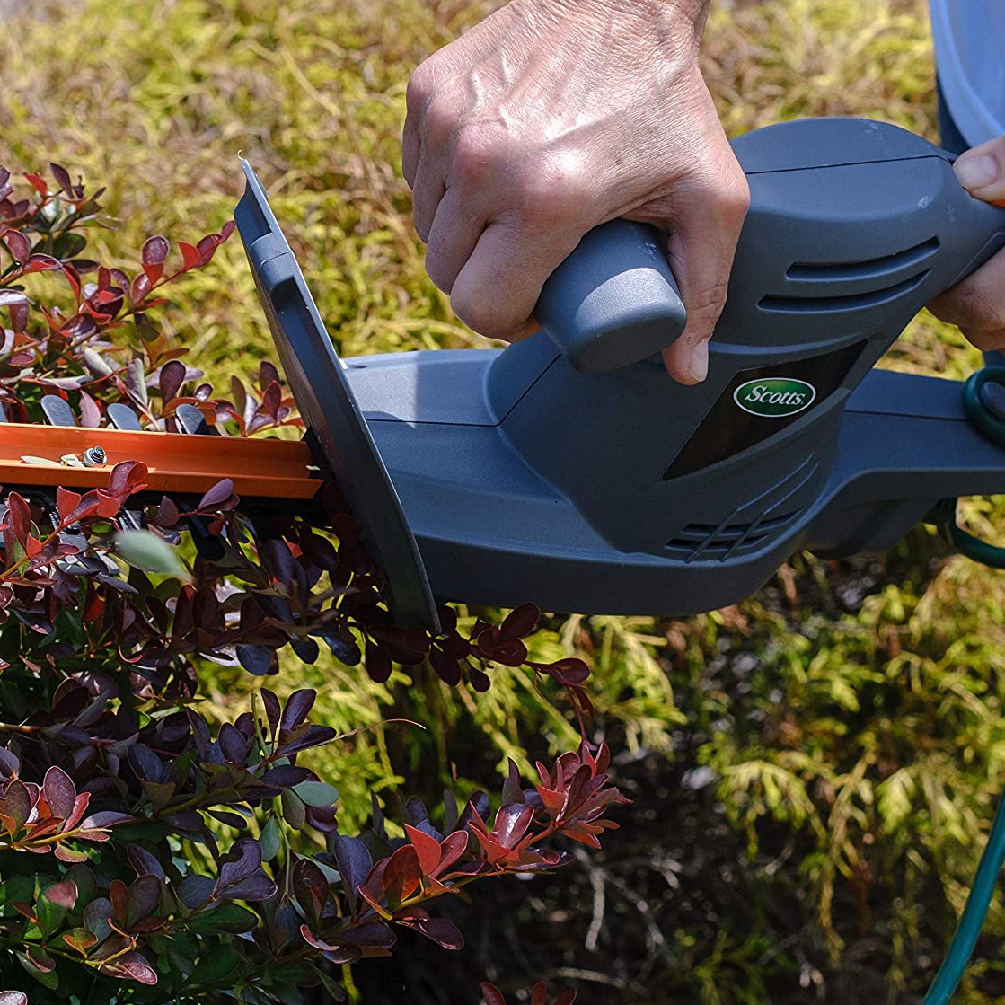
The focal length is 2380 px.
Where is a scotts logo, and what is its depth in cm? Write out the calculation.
Position in the image: (774, 396)
Endpoints: (732, 396), (815, 396)
Apparent size = 815 - 732 = 83 px
Actual size ≈ 2.4 cm
Depth = focal length × actual size / apparent size = 2380 × 2.4 / 83 = 68.8 cm
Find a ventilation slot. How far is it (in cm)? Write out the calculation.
Position in the image: (852, 282)
Endpoints: (759, 304), (939, 247)
Apparent size = √((939 - 759)² + (304 - 247)²) = 189 px
Actual size ≈ 5.6 cm
Depth = focal length × actual size / apparent size = 2380 × 5.6 / 189 = 70.5 cm
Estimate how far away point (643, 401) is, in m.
0.686
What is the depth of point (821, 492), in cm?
76.3
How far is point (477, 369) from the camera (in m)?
0.738
